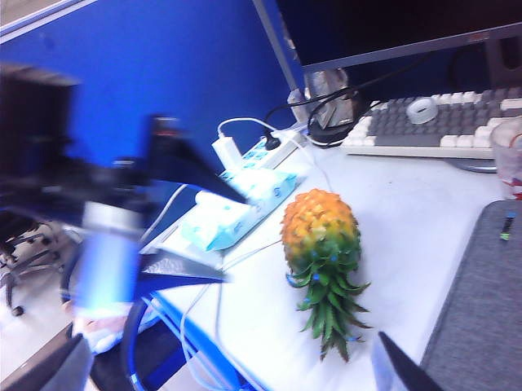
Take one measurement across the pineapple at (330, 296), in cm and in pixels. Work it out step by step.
True size ≈ 21.0 cm
Opposite edges: (311, 190), (342, 357)
Apparent size = √((342 - 311)² + (357 - 190)²) = 170 px
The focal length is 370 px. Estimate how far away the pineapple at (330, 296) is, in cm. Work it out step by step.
Depth = focal length × true size / apparent size = 370 × 21.0 / 170 = 45.7 cm
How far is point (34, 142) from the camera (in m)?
0.270
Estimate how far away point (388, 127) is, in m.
0.670
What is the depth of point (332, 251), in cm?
42.3
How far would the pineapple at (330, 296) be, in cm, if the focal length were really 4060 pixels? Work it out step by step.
Depth = focal length × true size / apparent size = 4060 × 21.0 / 170 = 501.5 cm
